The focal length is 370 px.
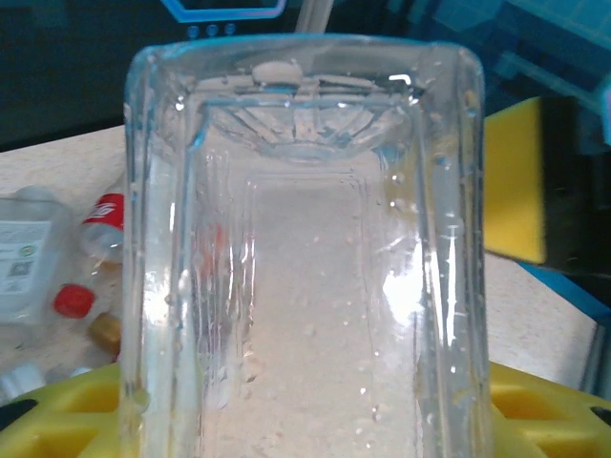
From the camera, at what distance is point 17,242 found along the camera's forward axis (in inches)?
13.10

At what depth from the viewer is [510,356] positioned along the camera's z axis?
462 millimetres

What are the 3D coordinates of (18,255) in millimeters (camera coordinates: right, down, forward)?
(-254, 24, 325)

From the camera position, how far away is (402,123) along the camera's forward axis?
2.00 inches

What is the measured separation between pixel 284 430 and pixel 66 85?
57.1 cm

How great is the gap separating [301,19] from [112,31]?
1.211 ft

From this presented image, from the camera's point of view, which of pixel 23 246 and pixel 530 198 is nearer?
pixel 530 198

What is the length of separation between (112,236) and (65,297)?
0.069m

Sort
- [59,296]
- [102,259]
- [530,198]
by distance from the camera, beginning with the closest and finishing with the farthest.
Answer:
[530,198]
[59,296]
[102,259]

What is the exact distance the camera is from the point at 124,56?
0.514 metres

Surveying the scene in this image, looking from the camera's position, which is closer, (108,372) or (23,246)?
(108,372)

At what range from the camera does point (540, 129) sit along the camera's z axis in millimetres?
123

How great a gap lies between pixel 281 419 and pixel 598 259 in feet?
0.432

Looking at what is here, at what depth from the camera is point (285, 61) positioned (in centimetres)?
4.9

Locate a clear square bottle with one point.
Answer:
[305, 248]

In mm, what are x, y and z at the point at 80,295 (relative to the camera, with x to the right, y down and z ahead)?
(-198, 59, 325)

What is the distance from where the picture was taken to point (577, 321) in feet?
1.776

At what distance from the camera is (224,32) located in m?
0.613
